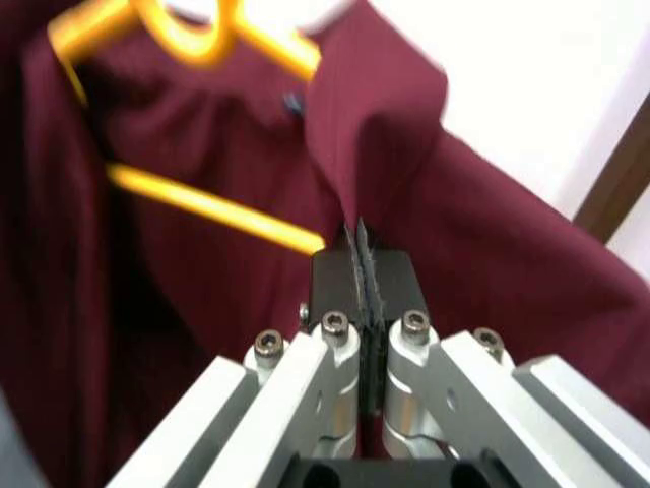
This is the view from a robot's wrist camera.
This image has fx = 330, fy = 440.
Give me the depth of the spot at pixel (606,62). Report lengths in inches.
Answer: I'd say 18.5 inches.
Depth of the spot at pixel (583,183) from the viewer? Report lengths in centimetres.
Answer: The spot at pixel (583,183) sits about 54.1 centimetres away.
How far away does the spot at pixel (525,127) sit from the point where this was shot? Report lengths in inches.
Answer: Its depth is about 21.0 inches.
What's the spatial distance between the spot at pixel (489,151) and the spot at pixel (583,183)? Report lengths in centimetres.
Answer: 15.4 centimetres
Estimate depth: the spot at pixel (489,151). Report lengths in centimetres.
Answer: Somewhere near 56.5 centimetres.
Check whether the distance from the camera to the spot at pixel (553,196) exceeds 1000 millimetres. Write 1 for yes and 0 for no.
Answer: 0
